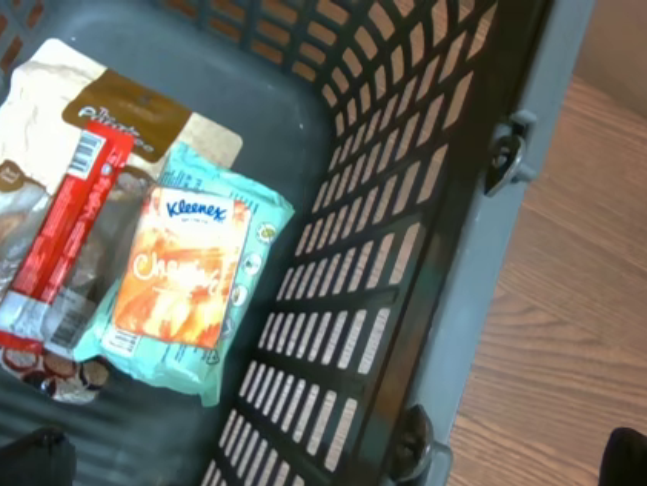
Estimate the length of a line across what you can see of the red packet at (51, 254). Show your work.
Physical span ≈ 15.6 cm
Endpoints: (11, 347), (108, 126)
Span in pixels = √((108 - 11)² + (347 - 126)²) = 241 px
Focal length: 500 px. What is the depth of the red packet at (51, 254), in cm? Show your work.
Depth = focal length · physical span / span in pixels = 500 · 15.6 / 241 = 32.4 cm
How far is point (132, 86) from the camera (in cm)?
37.4
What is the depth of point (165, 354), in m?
0.27
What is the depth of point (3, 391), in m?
0.34
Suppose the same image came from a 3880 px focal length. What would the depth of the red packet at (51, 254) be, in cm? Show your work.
Depth = focal length · physical span / span in pixels = 3880 · 15.6 / 241 = 251.2 cm
